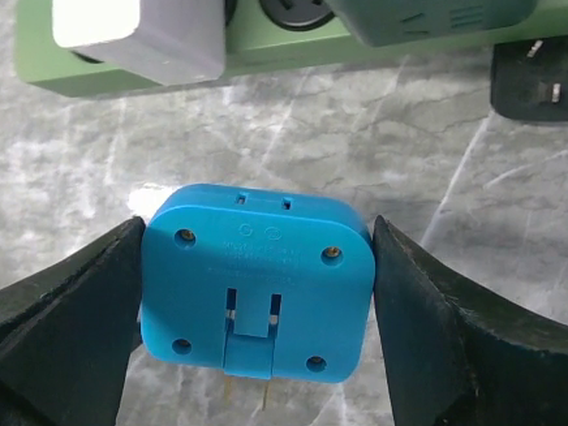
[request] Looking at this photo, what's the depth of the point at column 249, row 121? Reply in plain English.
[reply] Along the camera's viewing axis, the point at column 249, row 121 is 0.234 m out.
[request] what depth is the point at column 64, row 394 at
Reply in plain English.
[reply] The camera is separated from the point at column 64, row 394 by 0.093 m.
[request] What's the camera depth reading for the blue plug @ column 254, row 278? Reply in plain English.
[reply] The image puts the blue plug @ column 254, row 278 at a depth of 0.142 m.
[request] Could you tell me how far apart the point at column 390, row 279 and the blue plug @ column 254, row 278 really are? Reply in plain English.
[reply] As the crow flies, the point at column 390, row 279 to the blue plug @ column 254, row 278 is 0.038 m.
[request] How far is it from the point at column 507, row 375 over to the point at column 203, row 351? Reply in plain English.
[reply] The estimated distance from the point at column 203, row 351 to the point at column 507, row 375 is 0.107 m.
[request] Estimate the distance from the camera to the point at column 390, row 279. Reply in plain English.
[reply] The range from the camera to the point at column 390, row 279 is 0.122 m.
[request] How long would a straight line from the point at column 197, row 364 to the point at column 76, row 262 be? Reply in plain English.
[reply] The distance of the point at column 197, row 364 from the point at column 76, row 262 is about 0.061 m.
